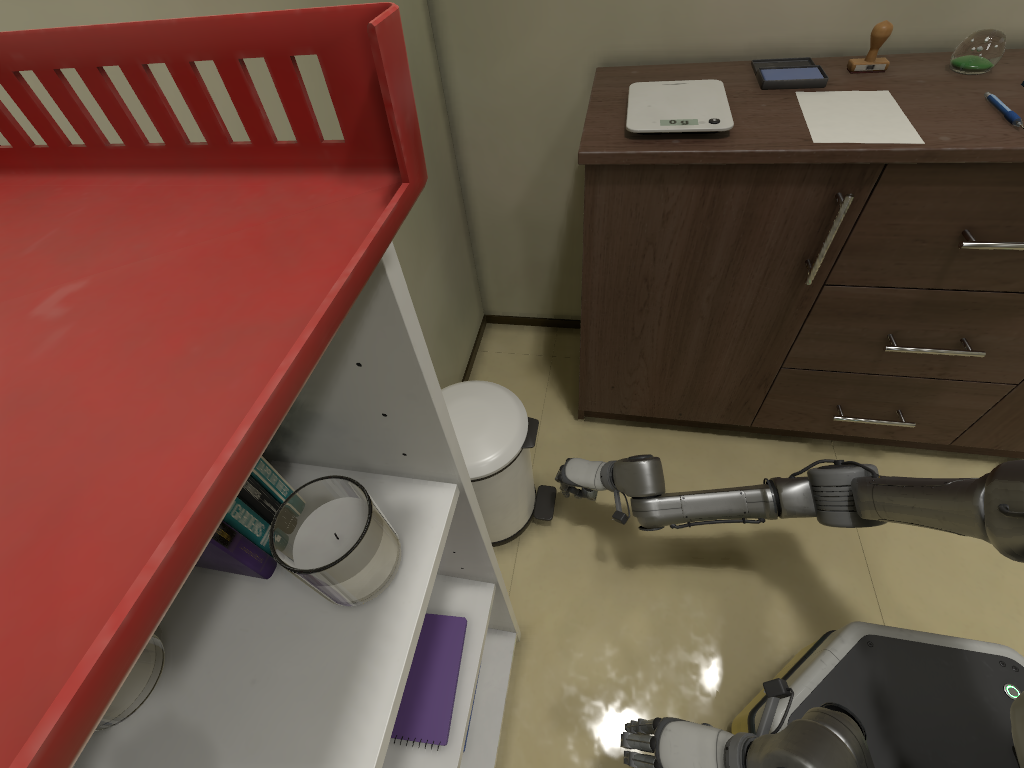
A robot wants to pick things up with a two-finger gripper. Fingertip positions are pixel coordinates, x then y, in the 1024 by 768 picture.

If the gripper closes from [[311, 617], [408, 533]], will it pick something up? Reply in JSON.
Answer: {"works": false, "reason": "slips"}

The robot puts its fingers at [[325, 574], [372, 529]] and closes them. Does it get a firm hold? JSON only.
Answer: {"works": false, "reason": "too_narrow"}

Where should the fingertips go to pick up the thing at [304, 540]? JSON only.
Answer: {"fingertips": [[306, 593], [388, 512]]}

